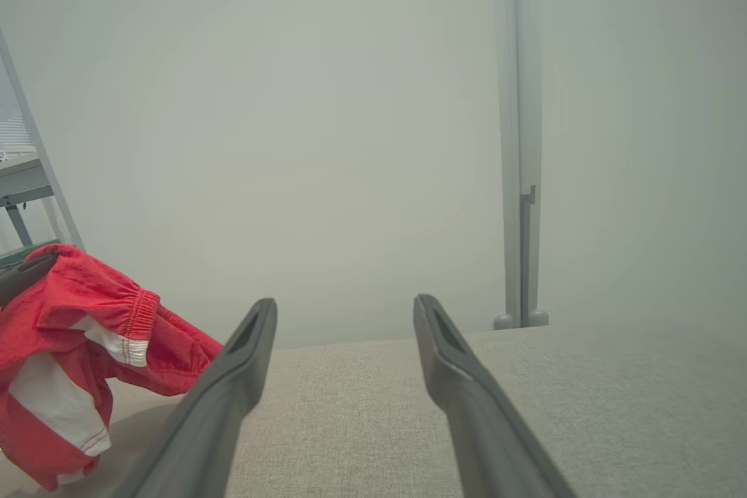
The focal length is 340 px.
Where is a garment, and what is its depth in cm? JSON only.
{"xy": [70, 332], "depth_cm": 24.9}
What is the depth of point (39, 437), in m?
0.243
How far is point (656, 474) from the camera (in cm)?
22.1
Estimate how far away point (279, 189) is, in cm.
70.3
